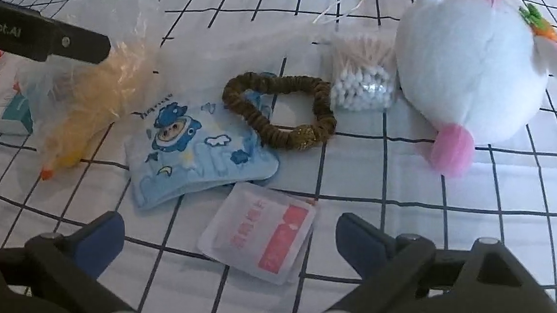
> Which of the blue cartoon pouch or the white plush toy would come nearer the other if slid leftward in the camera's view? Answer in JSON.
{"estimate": "the white plush toy"}
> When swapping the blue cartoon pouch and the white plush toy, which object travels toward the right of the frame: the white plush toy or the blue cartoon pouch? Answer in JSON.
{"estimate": "the blue cartoon pouch"}
